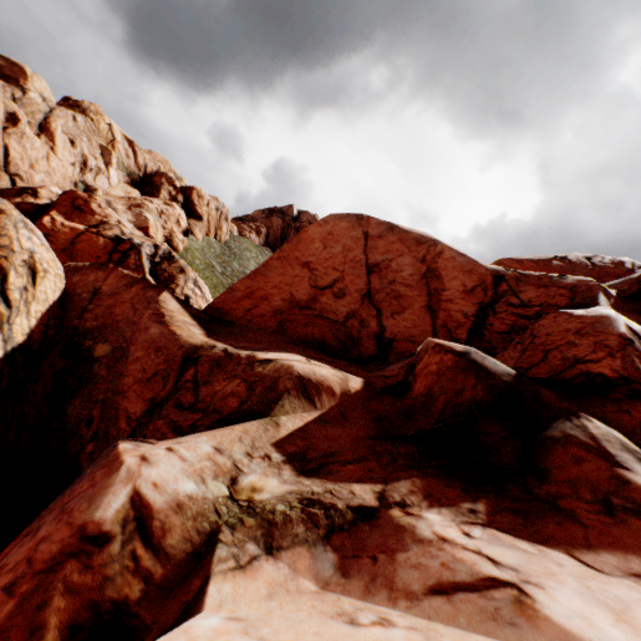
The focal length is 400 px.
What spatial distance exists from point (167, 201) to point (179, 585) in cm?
5092

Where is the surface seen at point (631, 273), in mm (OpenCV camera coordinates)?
(19998, -3050, 26754)

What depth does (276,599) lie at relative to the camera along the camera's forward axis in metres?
5.84

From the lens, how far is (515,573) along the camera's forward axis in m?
6.05

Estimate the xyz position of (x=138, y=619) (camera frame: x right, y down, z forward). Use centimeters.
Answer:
(-269, 440, 574)

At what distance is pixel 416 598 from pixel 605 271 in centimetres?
2890

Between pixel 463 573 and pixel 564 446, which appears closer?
pixel 463 573

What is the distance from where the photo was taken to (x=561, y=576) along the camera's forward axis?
20.3ft

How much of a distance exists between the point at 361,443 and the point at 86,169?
37.2m

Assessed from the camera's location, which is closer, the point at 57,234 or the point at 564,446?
the point at 564,446

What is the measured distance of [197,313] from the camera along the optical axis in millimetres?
17432

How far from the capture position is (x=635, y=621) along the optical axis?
5342 millimetres

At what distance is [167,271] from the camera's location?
24.3 m

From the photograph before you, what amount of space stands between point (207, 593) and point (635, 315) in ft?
70.1

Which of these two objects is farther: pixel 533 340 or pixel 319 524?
pixel 533 340

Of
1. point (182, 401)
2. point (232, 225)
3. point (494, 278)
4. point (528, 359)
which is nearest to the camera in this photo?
point (182, 401)

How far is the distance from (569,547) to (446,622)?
130 inches

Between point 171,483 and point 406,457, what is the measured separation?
571 centimetres

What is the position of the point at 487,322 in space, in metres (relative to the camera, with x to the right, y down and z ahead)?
(8.03, 0.12, 19.73)

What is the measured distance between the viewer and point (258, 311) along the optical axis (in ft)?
76.6

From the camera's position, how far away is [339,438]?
10.9 m

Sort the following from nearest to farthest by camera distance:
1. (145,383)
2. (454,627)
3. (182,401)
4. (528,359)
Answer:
(454,627) < (182,401) < (145,383) < (528,359)

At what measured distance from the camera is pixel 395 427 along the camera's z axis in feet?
39.5
